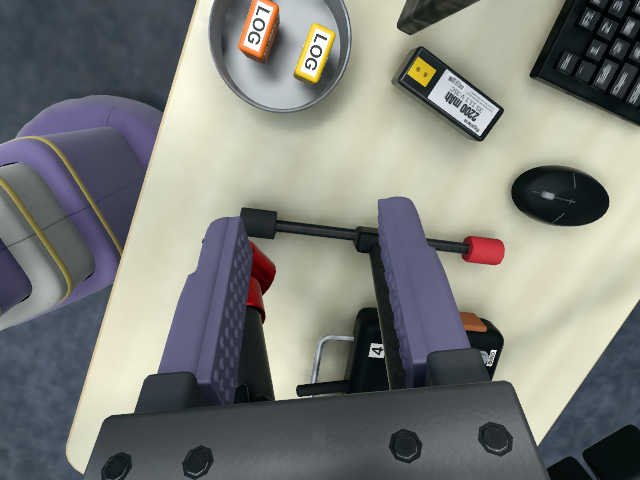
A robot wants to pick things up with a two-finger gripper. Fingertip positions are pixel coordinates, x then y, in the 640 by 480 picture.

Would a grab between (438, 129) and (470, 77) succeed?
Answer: Yes

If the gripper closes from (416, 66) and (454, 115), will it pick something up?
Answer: No

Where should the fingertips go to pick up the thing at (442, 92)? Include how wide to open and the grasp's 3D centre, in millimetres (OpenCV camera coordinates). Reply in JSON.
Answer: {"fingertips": [[425, 124], [463, 67]], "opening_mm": 60, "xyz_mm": [116, -135, 390]}

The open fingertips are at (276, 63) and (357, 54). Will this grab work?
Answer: No

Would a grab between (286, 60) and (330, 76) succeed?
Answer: Yes

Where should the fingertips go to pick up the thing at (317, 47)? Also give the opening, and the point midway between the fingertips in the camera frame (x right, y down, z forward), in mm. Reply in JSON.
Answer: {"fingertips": [[292, 45], [333, 65]], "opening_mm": 38, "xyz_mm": [-6, -153, 345]}

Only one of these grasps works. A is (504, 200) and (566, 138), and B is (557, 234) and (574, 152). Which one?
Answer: B

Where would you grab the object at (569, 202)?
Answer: [[548, 231], [566, 155]]

